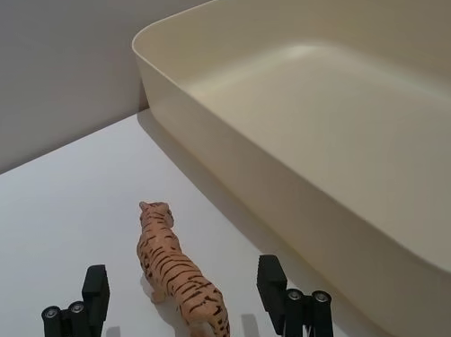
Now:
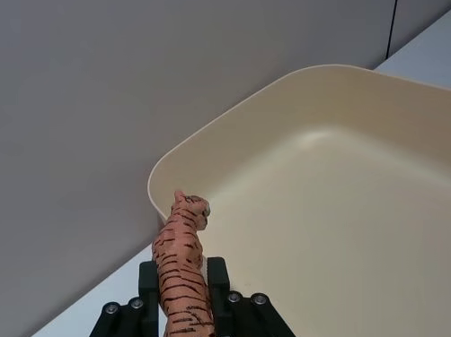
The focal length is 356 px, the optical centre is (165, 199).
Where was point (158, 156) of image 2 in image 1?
[154, 21]
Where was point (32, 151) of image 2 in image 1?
out of view
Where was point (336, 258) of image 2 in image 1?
[302, 134]
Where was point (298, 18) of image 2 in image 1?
out of view
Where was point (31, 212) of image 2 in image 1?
[29, 30]
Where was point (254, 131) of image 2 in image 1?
[248, 27]
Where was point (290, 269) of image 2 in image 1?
[259, 138]
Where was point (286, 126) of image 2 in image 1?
[278, 34]
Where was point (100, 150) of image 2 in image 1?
out of view
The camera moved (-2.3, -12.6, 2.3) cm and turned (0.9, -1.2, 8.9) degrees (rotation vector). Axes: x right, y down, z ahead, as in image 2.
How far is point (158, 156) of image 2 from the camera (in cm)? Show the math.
In image 1: (154, 21)
Lens distortion: small
Without the rotation = (154, 21) rotated by (-0.9, 1.2, -8.9) degrees = (135, 31)
Parallax in y = 31 − 156 = -125 px
Pixels from centre = 31 − 199 = -168 px
Depth = (focal length × move down − pixels from centre × move ahead) ÷ parallax = (356 × (-12.6) − (-168) × 2.3) ÷ (-125) = (-4485.6 − (-386.4)) ÷ (-125) = -4099.2 ÷ (-125) = 32.8 cm
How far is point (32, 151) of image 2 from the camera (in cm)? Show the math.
In image 1: out of view, so can't triangulate
Depth by eye ≈ 24.5 cm
